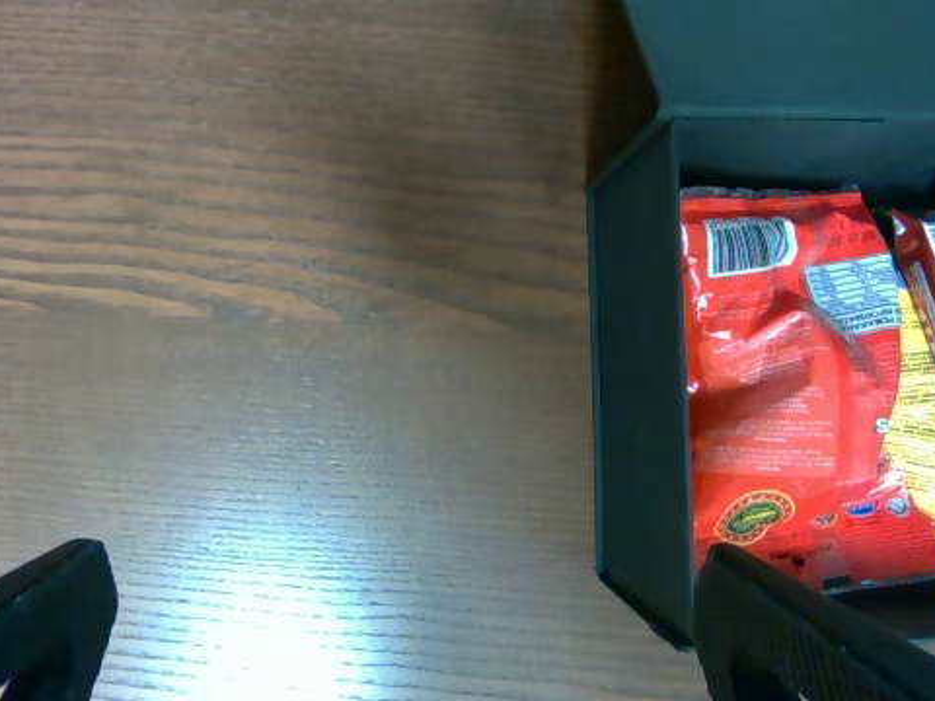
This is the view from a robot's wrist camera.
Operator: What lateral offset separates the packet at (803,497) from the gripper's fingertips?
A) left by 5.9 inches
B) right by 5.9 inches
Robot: B
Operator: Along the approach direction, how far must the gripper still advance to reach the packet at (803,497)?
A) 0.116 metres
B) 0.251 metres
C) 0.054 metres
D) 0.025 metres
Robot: A
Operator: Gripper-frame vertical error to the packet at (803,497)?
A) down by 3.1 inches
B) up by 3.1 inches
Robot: A
